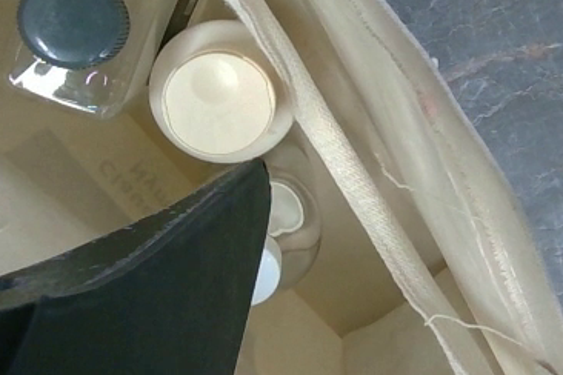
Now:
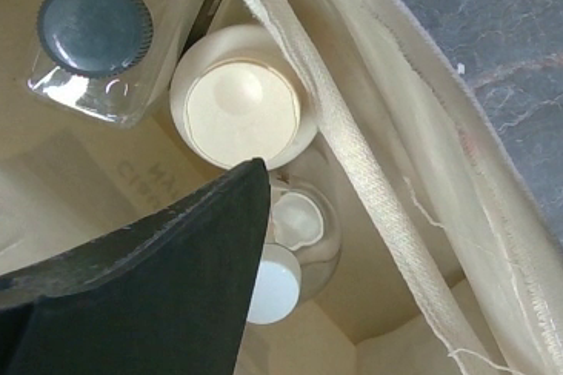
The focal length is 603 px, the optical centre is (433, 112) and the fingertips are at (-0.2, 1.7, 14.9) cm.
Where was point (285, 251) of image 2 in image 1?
[269, 238]
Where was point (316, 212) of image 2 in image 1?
[296, 201]
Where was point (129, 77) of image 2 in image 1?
[108, 70]
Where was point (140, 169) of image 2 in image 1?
[122, 169]
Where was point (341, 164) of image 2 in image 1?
[318, 152]
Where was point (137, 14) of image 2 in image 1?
[114, 7]
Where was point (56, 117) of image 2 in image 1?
[36, 116]
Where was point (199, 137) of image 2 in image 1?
[177, 127]
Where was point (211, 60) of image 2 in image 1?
[188, 53]
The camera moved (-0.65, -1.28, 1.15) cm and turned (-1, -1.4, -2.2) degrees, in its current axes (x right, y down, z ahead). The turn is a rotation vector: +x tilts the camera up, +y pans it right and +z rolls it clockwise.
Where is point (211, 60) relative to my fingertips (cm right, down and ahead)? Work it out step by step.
In image 1: (188, 53)
Lens distortion: small
With the camera's turn undone = (188, 53) rotated by (1, 1.4, 2.2) degrees = (207, 34)
Disparity in y = 34 - 60 = -26 px
Pixels from centre = 34 - 112 = -78 px
Depth = (focal length * move down - pixels from centre * move ahead) / disparity = (603 * (-1.28) - (-78) * 1.15) / (-26) = (-771.84 - (-89.7)) / (-26) = -682.14 / (-26) = 26.2 cm
Right of the camera = (x - centre x) * depth / focal length = (211 - 433) * 26.2 / 603 = -9.6 cm
Down from the camera = (y - centre y) * depth / focal length = (60 - 112) * 26.2 / 603 = -2.3 cm
Offset = (right, down, depth) - fingertips = (-9.6, -2.3, 26.2) - (-0.2, 1.7, 14.9) = (-9.4, -4.0, 11.3) cm
Is that point where the fingertips would close? no
